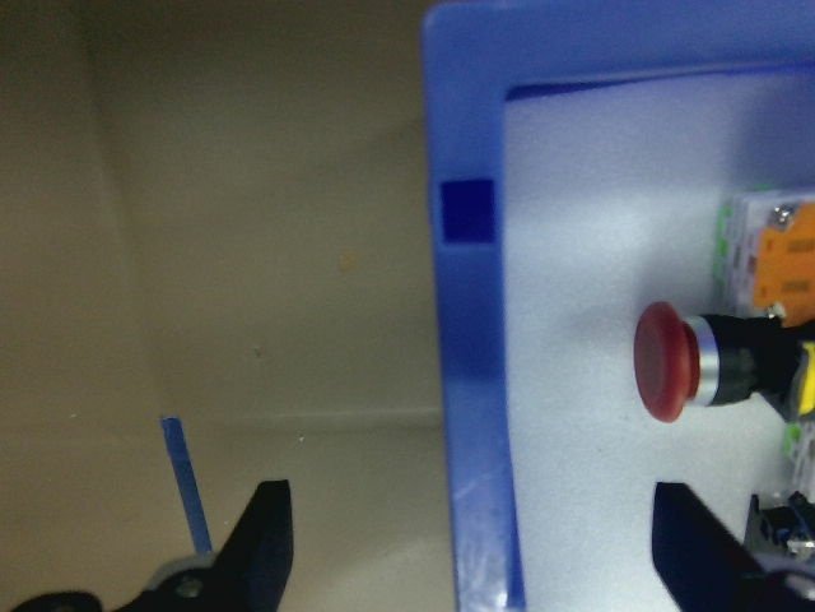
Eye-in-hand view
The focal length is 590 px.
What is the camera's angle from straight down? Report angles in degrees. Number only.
19
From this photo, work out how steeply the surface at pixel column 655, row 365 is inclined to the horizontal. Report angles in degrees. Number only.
86
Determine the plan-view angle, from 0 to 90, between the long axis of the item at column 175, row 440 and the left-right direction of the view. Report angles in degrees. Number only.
84
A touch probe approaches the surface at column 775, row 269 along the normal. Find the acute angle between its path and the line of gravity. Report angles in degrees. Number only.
3
